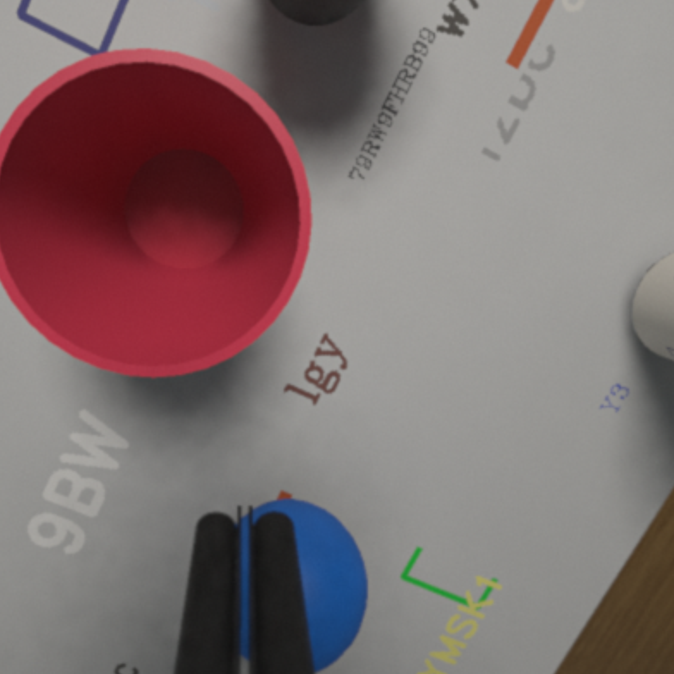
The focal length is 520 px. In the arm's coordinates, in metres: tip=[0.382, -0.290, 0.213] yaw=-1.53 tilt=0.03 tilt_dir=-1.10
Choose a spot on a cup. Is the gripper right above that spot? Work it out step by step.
Cup: at (147, 212)
Where the gripper would land: (236, 316)
Offset right in the image: about -0.039 m
Offset up in the image: about 0.048 m
Image right, in the arm's axes = (cos(yaw), sin(yaw)) = (cos(-1.53), sin(-1.53)) = (0.041, -0.999)
Image up, in the arm's axes = (-sin(yaw), cos(yaw)) = (0.999, 0.041)
Move = offset right * image right + offset up * image up = -0.039 * (0.041, -0.999) + 0.048 * (0.999, 0.041) = (0.046, 0.041) m
Goal = tip + move = (0.382, -0.290) + (0.046, 0.041) = (0.428, -0.249) m
Length of the move = sqrt(0.046^2 + 0.041^2) = 0.062 m
Lined up (within 0.02 m)? 0.062 >= 0.02, so no
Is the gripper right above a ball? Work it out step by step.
Ball: at (322, 578)
Where the gripper would land: (236, 316)
Offset right in the image: about 0.033 m
Offset up in the image: about -0.089 m
Image right, in the arm's axes = (cos(yaw), sin(yaw)) = (cos(-1.53), sin(-1.53)) = (0.041, -0.999)
Image up, in the arm's axes = (-sin(yaw), cos(yaw)) = (0.999, 0.041)
Move = offset right * image right + offset up * image up = 0.033 * (0.041, -0.999) + (-0.089) * (0.999, 0.041) = (-0.088, -0.037) m
Goal = tip + move = (0.382, -0.290) + (-0.088, -0.037) = (0.294, -0.327) m
Length of the move = sqrt((-0.088)^2 + (-0.037)^2) = 0.095 m
Lined up (within 0.02 m)? 0.095 >= 0.02, so no
